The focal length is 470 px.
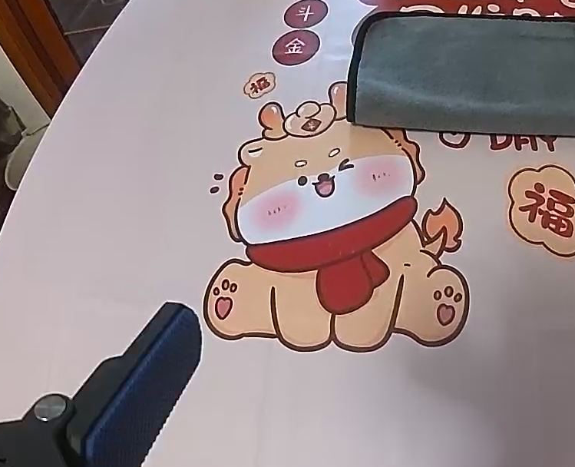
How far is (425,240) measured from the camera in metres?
0.37

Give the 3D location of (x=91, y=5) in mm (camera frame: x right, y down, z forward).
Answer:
(-559, -575, 1092)

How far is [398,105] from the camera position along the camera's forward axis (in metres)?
0.41

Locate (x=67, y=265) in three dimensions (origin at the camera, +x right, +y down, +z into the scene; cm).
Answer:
(-22.2, 3.7, 43.9)

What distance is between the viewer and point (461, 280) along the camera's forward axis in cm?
34.7

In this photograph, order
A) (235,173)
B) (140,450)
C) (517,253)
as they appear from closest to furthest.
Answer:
(140,450) → (517,253) → (235,173)

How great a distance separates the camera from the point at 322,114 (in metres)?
0.46

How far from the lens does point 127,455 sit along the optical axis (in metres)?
0.08

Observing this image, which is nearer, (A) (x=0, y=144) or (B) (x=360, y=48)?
(B) (x=360, y=48)

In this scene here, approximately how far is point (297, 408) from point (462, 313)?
0.466ft

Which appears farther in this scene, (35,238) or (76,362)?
(35,238)

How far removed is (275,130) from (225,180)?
7.2cm

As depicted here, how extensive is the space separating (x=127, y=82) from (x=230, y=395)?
1.317 feet

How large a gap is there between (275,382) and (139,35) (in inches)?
19.80

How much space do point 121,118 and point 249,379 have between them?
33.8 cm

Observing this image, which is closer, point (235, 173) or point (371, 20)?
point (235, 173)

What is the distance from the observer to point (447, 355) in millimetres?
324

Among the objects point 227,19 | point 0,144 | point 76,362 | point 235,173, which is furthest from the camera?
point 0,144

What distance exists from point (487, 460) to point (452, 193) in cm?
22.2

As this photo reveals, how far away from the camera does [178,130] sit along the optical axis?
491mm

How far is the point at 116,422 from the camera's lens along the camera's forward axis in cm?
8.2

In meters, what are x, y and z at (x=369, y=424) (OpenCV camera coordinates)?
(0.052, 0.137, 0.315)

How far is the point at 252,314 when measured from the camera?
374 millimetres
